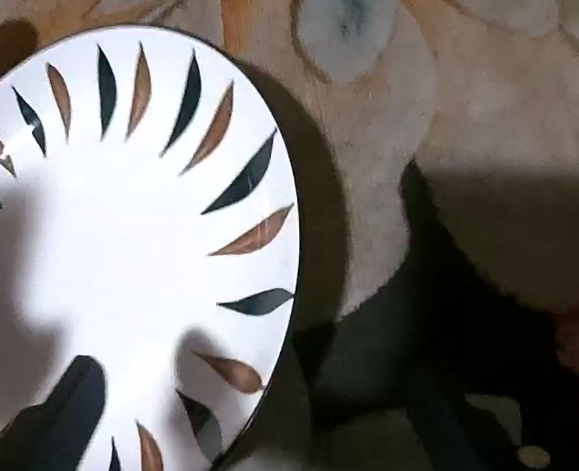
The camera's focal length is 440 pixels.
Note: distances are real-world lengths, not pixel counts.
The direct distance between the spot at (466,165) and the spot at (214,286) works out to 3.9 in.
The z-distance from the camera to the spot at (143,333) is 6.1 in.
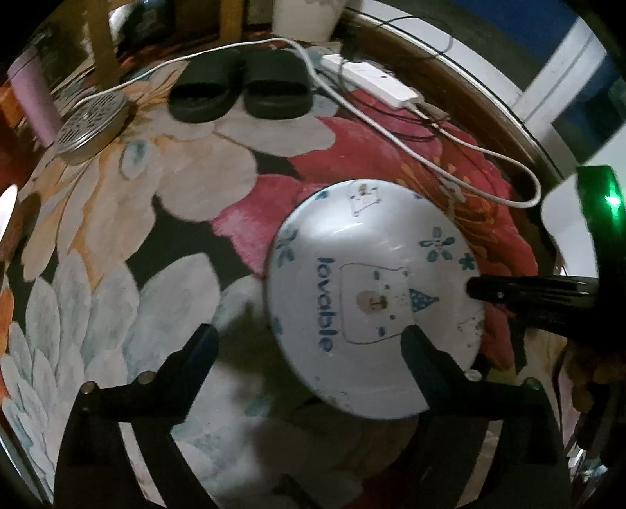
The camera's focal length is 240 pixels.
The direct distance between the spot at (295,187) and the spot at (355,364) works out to 6.7 in.
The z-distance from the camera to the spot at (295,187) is 9.1 in.
